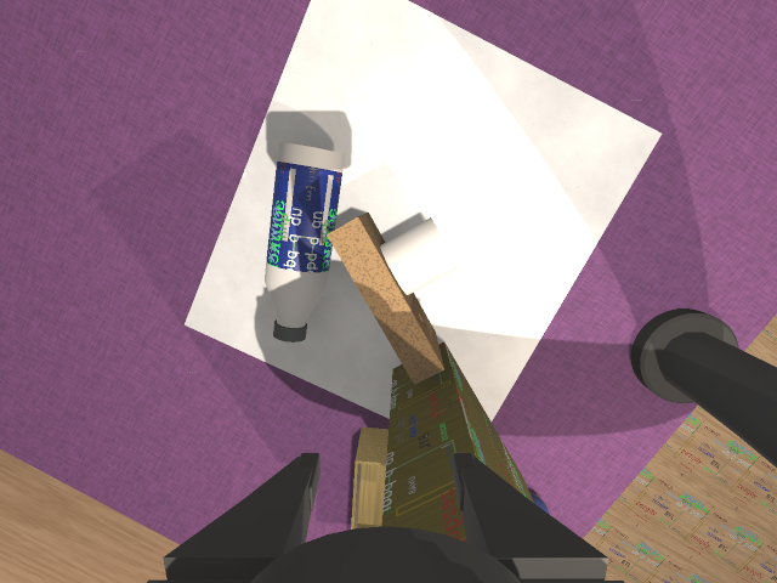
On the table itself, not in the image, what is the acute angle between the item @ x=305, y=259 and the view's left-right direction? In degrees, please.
81
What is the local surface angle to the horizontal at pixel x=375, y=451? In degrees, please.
90
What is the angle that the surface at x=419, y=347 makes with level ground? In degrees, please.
0
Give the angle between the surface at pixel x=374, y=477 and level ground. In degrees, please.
0
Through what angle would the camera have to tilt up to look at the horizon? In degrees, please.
77
